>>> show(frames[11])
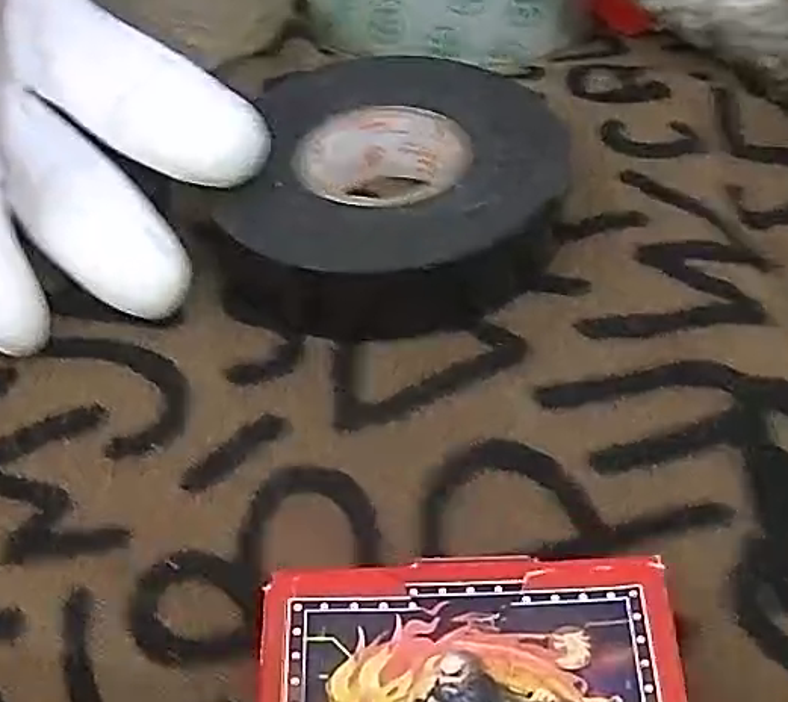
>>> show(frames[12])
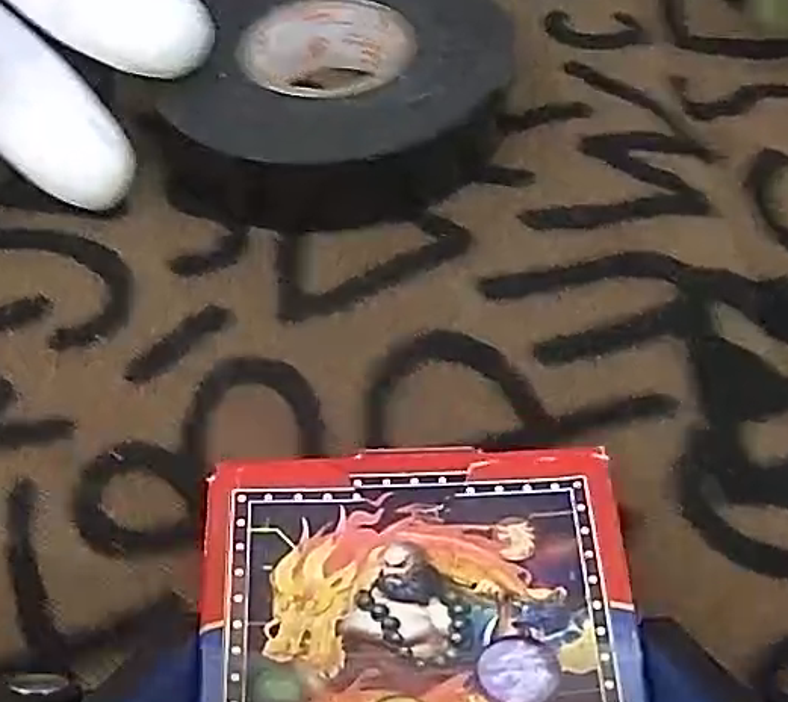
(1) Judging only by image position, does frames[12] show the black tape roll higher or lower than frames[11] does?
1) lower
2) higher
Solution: 2
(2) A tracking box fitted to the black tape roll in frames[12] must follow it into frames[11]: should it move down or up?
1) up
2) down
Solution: 2
